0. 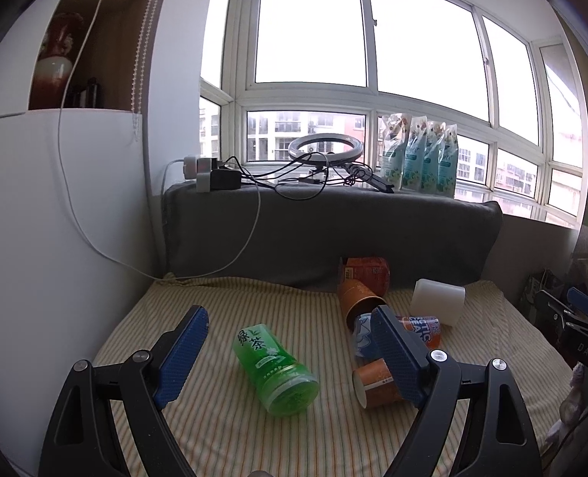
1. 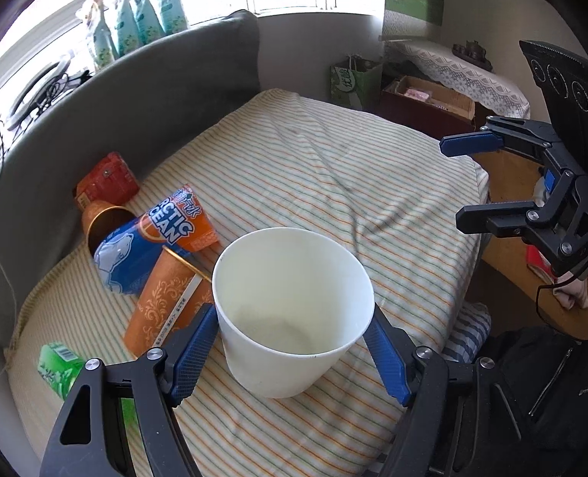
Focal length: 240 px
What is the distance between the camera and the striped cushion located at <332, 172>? 0.274 m
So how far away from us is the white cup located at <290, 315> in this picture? 0.152 m
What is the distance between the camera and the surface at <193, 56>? 0.295 m
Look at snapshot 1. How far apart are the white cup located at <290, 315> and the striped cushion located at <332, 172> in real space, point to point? 0.185 m
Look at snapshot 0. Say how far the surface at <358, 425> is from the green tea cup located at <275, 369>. 0.121 m
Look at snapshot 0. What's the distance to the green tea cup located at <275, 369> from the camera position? 0.220 m
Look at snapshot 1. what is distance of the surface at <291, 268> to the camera 0.141 m
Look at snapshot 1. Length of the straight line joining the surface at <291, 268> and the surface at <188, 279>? 0.069 m
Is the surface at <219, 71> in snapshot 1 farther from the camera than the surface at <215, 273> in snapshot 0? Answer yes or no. No
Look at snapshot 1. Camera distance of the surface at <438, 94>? 0.590 m
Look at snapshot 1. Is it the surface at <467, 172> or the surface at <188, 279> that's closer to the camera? The surface at <188, 279>
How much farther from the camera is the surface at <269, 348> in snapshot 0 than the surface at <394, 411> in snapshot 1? 0.124 m
